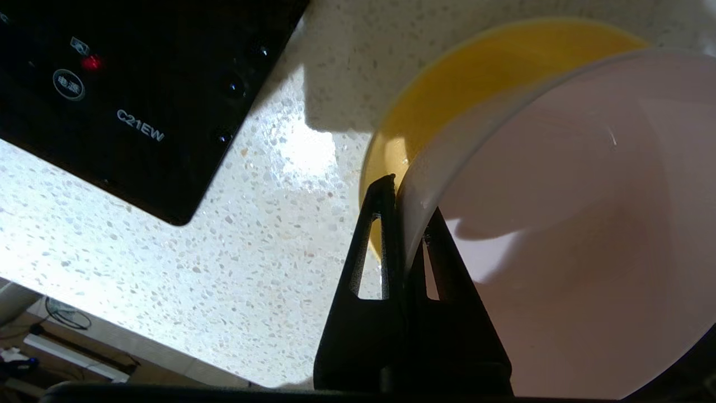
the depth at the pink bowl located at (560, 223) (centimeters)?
17.5 centimeters from the camera.
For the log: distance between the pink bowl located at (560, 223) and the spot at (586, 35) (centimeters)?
Estimated: 8.3 centimeters.
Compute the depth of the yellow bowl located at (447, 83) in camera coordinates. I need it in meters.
Estimated at 0.157 meters.
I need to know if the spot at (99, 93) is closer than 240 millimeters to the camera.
Yes
